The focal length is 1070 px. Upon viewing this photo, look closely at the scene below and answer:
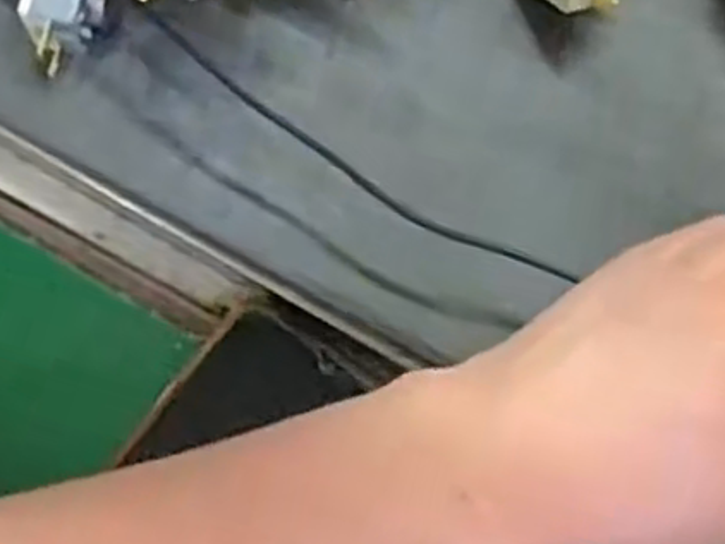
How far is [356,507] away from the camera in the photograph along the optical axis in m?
0.260

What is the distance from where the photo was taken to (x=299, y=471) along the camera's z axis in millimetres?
268

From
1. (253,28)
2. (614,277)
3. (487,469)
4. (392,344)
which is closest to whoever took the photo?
(487,469)

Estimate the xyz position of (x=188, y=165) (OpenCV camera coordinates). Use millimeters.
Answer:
(-57, -36, 363)

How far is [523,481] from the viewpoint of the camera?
0.802ft

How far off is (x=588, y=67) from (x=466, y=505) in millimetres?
166

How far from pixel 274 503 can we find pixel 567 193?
13.3 cm

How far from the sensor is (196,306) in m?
0.383

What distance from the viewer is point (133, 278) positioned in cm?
39.5

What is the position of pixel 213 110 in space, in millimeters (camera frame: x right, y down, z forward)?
(-49, -54, 363)

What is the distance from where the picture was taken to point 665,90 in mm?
340

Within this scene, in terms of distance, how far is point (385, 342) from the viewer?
34.0cm

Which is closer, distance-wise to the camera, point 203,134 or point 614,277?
point 614,277

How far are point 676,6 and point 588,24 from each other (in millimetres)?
31

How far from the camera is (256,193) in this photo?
35.3 centimetres

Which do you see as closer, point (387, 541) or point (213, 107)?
point (387, 541)

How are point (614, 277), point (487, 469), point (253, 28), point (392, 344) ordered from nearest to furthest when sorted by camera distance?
1. point (487, 469)
2. point (614, 277)
3. point (392, 344)
4. point (253, 28)

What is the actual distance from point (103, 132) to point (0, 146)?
55 millimetres

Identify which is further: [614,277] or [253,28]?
[253,28]

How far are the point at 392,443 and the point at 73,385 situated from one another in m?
0.227

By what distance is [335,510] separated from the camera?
26.2 cm

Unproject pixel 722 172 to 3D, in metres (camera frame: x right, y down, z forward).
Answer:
(0.114, -0.031, 0.328)

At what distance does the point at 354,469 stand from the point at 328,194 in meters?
0.108
